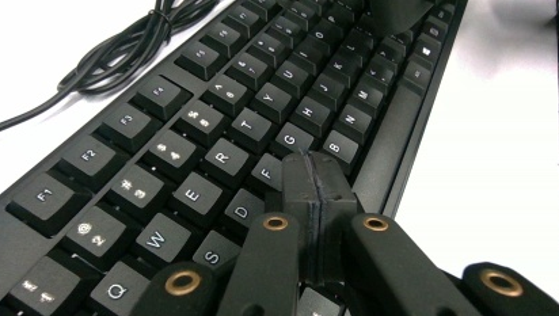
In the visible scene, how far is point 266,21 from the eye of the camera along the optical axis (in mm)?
167

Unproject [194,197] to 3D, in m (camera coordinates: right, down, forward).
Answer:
(-0.031, 0.015, 0.109)

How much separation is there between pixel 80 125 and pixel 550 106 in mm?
292

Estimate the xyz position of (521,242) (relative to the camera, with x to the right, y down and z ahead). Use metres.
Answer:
(0.123, 0.043, 0.147)

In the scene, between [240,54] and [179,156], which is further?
[240,54]

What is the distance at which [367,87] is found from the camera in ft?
0.506

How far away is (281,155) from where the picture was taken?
0.415 feet

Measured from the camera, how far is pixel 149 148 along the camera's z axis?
0.114 meters

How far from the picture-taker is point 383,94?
0.155 metres

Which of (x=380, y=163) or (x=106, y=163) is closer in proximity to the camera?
(x=106, y=163)

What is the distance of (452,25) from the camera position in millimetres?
207

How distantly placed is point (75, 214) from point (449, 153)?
0.597ft

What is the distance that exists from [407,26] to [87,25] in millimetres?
170

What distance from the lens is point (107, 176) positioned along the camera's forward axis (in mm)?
108

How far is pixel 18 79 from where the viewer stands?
142mm

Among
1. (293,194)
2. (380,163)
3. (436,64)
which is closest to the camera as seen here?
(293,194)

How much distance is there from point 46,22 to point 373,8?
17.3 cm

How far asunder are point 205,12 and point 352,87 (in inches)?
4.12

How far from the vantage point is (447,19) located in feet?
0.671

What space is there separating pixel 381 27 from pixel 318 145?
0.182 feet

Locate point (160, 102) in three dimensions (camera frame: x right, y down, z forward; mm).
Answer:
(-50, -23, 124)

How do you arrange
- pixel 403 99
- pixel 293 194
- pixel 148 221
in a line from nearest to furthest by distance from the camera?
pixel 293 194
pixel 148 221
pixel 403 99
